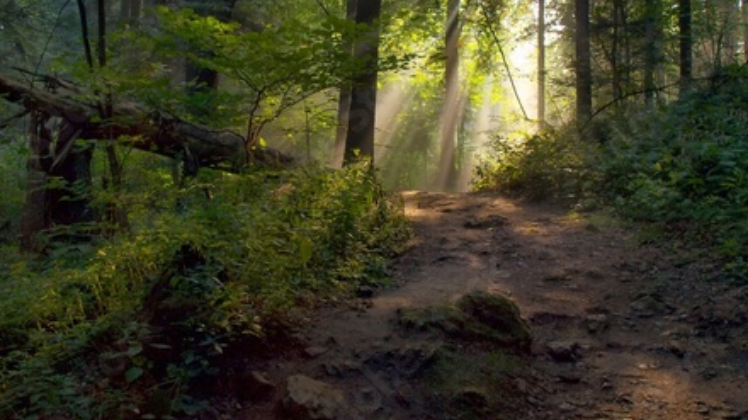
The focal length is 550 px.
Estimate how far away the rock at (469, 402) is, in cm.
366.2
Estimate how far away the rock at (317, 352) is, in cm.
413.3
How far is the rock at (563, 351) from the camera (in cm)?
437.9
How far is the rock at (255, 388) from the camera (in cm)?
364.8
